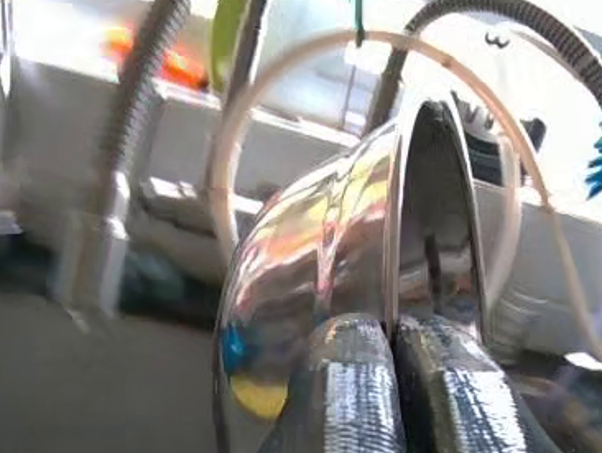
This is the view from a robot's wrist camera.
Q1. Determine whether the spot at (13,117) is positioned farther from the camera than the spot at (334,325). Yes or no?
A1. Yes

Q2. Find which of the spot at (482,361) and the spot at (237,61) lies farther from the camera.
A2. The spot at (237,61)

Q3. Find the distance between the spot at (331,30) and the camera. Give it in millimetres. No need to be exact. Spell it out.
A3. Four hundred twenty-eight millimetres

Q4. From the camera's point of view, is the spot at (430,354) more than 100 millimetres away? Yes or no?
A4. No

Q5. Compute the norm of the vector from the spot at (333,259) to the spot at (237,61). Give it in millimetres. No need to be exact. Spell it out.
A5. Three hundred thirty-three millimetres

